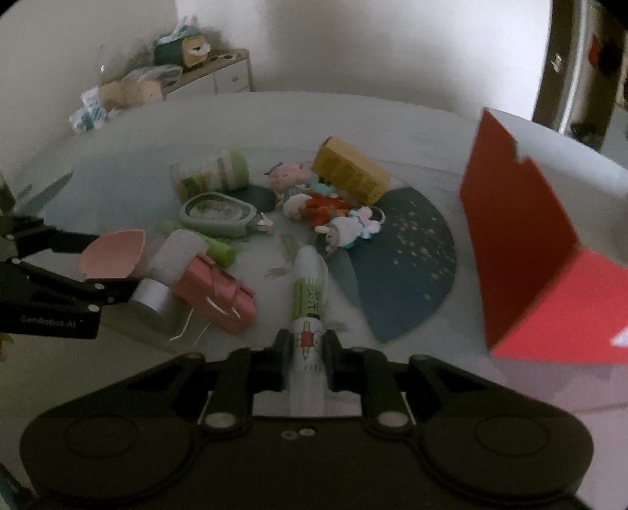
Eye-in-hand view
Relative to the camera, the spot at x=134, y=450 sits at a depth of 1.6 inches.
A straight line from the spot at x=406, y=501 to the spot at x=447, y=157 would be 15.6 inches long.
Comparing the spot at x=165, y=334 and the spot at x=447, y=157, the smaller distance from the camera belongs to the spot at x=165, y=334.
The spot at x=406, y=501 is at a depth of 1.3 inches.
